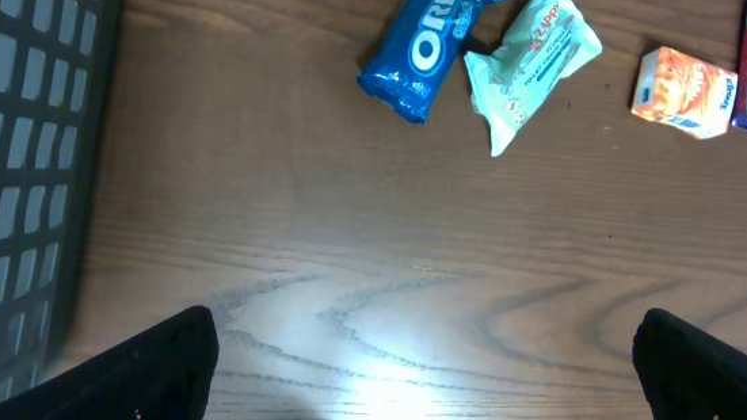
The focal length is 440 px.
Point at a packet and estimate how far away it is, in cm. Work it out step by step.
Location: (686, 88)
Edge pixels: (638, 76), (731, 110)
Apparent span = √((731 - 638)² + (110 - 76)²) = 99 px
Physical span ≈ 7.8 cm
Distance from the camera = focal length × physical span / apparent span = 440 × 7.8 / 99 = 34.7 cm
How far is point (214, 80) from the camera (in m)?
0.33
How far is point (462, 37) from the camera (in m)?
0.32
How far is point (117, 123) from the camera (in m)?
0.32
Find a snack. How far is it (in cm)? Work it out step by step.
Location: (551, 42)
Edge pixels: (476, 111), (577, 10)
Apparent span = √((577 - 476)² + (111 - 10)²) = 143 px
Physical span ≈ 10.4 cm
Distance from the camera = focal length × physical span / apparent span = 440 × 10.4 / 143 = 32.0 cm
